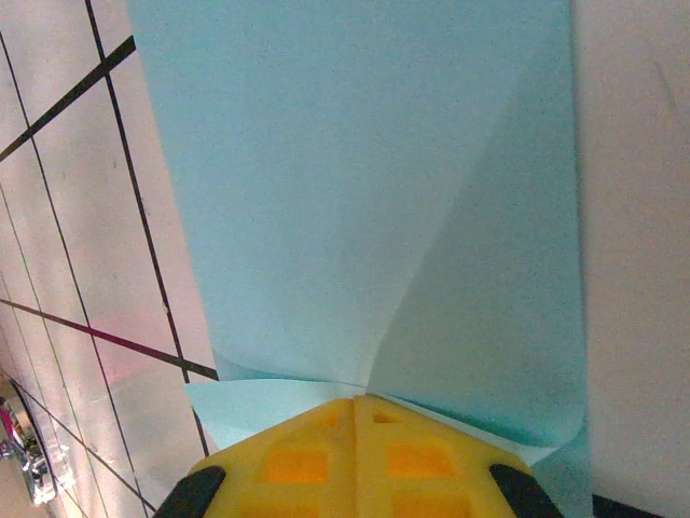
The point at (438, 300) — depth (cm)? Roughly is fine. The camera is 7 centimetres from the point at (438, 300).
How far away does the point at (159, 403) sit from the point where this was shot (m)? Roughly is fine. I'd estimate 0.18 metres.
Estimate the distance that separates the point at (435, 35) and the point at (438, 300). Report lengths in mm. Approximately 41 millimetres.
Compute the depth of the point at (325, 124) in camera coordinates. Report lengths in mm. The depth is 79 millimetres.
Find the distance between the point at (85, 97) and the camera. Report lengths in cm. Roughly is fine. I'd estimate 15 centimetres.
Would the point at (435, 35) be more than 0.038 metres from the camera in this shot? Yes
